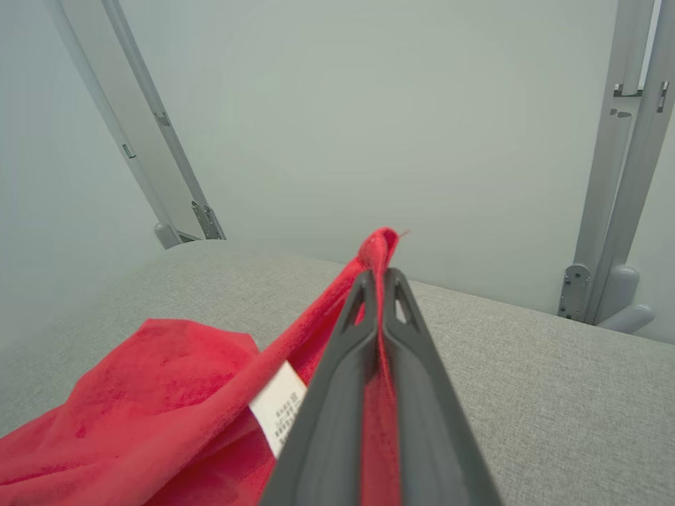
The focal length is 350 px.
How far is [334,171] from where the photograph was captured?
68.1 cm

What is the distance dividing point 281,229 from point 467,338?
0.628m

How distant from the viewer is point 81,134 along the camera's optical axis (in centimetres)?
83.0

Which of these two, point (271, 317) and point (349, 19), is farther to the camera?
point (349, 19)

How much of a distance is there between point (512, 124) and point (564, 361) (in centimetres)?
34.2

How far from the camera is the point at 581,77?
1.292 feet

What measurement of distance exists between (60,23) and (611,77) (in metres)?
1.060

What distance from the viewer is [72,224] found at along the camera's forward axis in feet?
2.780

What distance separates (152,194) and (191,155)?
0.713 feet

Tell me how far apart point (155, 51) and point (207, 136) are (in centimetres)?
19.9

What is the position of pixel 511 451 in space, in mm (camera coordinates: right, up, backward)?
(110, -127, -210)

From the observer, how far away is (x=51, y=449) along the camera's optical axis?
236 millimetres

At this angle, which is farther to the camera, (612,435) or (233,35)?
(233,35)

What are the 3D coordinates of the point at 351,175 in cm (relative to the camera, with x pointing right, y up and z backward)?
(2.8, 14.8, -66.5)

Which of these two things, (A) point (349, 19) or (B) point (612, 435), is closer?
(B) point (612, 435)

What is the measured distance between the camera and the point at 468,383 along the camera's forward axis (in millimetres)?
258

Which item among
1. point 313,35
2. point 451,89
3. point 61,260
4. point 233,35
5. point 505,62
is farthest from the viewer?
point 61,260

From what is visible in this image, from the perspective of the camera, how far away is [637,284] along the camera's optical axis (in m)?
0.483

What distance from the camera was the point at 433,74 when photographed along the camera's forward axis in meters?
0.489

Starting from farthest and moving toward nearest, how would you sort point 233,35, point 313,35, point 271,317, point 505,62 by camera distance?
point 233,35 > point 313,35 > point 505,62 > point 271,317

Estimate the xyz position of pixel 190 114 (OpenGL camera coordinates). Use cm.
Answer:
(-33.6, 31.9, -82.0)

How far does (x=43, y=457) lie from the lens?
0.231 meters

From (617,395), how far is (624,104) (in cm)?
35.7
